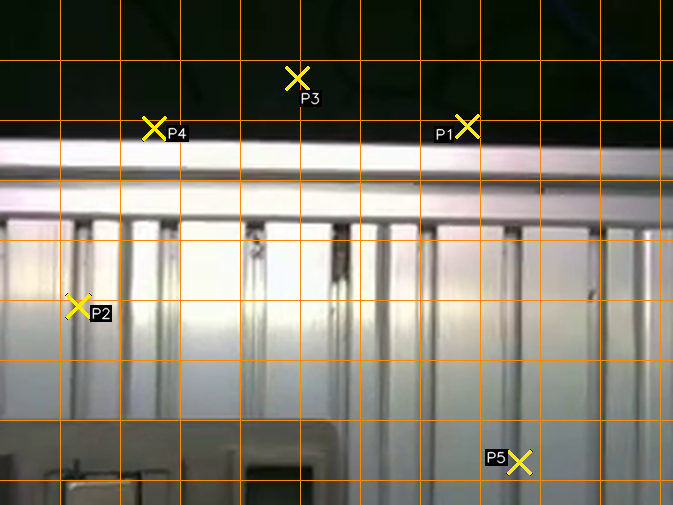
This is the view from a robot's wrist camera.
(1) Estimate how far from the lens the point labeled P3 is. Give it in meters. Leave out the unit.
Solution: 1.31
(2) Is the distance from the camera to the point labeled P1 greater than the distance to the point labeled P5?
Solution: Yes
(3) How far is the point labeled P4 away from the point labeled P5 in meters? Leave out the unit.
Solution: 0.94
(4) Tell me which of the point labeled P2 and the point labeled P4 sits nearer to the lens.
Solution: point labeled P2
